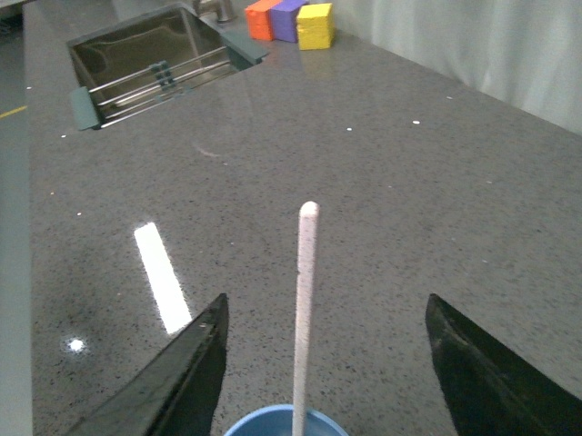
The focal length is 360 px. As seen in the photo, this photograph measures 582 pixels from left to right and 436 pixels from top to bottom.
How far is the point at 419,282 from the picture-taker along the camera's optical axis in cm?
32.8

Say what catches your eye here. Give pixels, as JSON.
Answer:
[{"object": "metal sink", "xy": [155, 64]}, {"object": "chopsticks", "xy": [305, 301]}]

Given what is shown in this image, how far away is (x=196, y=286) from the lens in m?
0.37

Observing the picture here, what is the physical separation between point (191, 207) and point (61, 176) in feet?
0.86

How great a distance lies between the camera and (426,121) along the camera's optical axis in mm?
487

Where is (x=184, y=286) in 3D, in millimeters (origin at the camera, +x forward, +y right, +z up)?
(374, -111, -67)

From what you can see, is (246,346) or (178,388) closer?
(178,388)

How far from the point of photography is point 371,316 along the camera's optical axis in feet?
1.03

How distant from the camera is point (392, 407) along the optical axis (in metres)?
0.26

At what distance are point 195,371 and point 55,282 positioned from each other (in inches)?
16.71

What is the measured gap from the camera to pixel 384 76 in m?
0.58

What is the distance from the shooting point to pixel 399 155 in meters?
0.45

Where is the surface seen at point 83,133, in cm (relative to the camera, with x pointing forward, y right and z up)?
(64.9, -37.6, 16.2)

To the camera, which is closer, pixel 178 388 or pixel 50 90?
pixel 178 388

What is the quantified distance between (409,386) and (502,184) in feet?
0.81

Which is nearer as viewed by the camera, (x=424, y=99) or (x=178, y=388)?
(x=178, y=388)

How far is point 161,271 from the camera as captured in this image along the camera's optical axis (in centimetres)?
39.4

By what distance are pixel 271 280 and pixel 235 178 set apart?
0.17 metres
